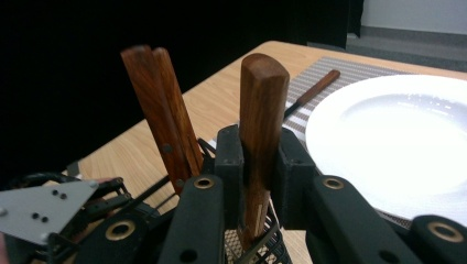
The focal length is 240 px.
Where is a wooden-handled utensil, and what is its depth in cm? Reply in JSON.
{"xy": [148, 63], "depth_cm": 13.2}
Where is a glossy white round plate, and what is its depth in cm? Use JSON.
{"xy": [387, 132], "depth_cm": 29.0}
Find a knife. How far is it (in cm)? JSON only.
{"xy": [333, 74], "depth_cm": 40.6}
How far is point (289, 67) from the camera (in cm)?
48.9
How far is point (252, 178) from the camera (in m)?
0.085
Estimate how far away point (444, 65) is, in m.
1.303
